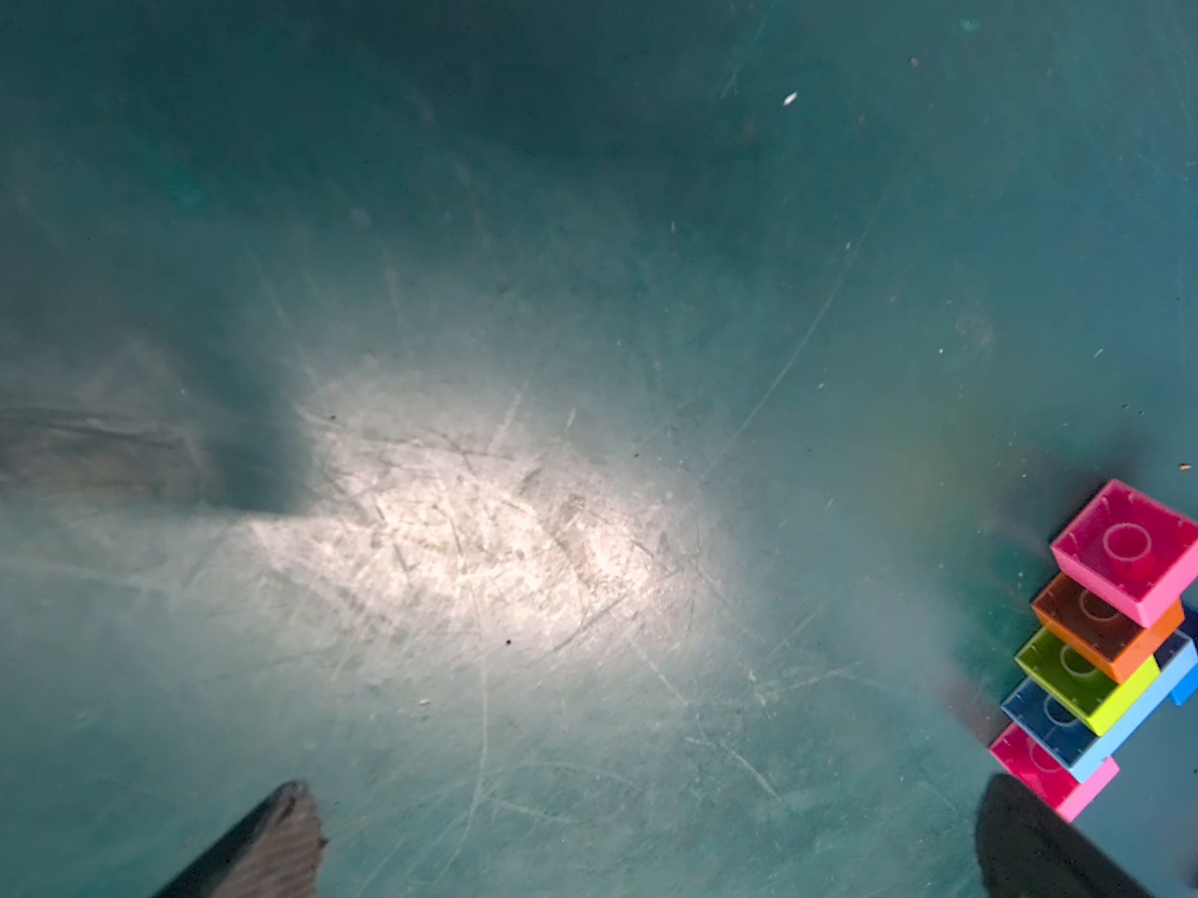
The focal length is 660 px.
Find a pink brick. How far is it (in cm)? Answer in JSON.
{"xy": [1132, 549], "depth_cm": 21.3}
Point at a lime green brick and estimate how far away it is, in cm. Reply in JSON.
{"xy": [1060, 671], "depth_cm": 24.3}
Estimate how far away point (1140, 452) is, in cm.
23.1
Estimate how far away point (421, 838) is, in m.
0.165
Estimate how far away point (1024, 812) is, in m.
0.081
